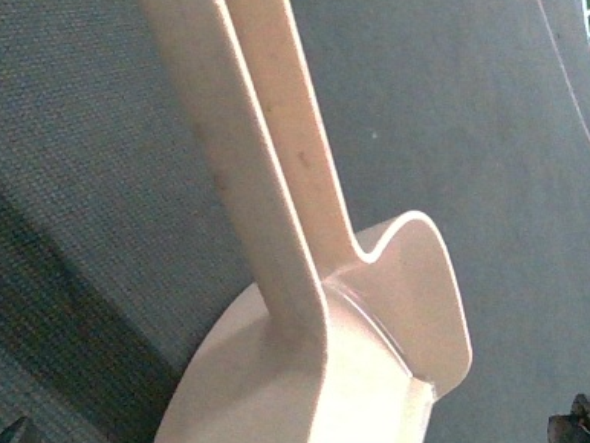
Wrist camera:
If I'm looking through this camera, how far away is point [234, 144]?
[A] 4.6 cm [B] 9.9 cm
B
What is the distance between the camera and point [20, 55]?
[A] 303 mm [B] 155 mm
B
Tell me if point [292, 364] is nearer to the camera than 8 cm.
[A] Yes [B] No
B
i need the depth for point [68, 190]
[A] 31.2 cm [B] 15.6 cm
B
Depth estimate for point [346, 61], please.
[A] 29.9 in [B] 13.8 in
B
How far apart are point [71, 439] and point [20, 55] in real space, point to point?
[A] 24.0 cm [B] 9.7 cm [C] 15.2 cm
B
